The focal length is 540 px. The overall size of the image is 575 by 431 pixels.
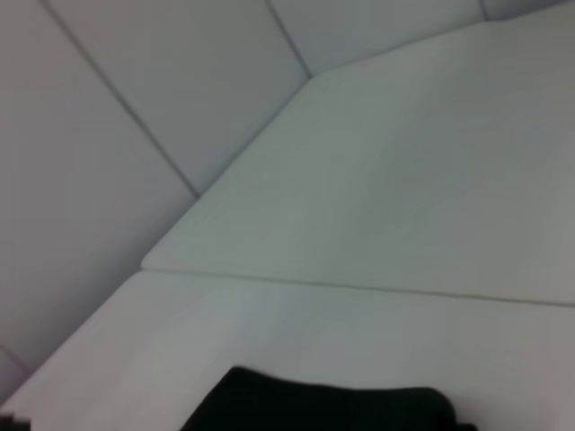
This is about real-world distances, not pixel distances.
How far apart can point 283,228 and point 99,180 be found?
0.327 meters

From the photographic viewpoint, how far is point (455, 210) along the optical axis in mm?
550

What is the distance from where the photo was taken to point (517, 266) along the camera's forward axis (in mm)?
450

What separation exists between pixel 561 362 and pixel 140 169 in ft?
2.308

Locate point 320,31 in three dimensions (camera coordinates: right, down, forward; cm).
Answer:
(5.3, -36.0, 106.0)

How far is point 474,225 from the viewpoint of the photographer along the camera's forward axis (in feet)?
1.694

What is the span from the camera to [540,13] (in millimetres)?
805

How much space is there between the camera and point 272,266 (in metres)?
0.649

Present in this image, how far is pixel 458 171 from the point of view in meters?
0.601

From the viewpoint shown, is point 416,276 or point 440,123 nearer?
point 416,276

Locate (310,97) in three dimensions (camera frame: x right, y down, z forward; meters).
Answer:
(0.034, -0.233, 1.056)

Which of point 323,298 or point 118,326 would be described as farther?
point 118,326

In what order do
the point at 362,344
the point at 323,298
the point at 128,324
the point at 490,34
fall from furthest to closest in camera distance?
the point at 490,34
the point at 128,324
the point at 323,298
the point at 362,344

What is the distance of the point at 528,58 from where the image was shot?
718 millimetres

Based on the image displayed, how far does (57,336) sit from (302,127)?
51.3cm

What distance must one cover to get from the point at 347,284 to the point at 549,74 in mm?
367

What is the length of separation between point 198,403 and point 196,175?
1.688ft

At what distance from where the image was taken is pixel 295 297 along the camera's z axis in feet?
1.886

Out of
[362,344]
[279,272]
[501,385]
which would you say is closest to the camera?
[501,385]

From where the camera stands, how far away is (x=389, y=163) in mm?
695

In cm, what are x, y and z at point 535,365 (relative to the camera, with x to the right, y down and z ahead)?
(16.3, 10.0, 37.1)

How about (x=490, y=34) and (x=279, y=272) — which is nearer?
(x=279, y=272)

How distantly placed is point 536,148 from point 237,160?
568mm
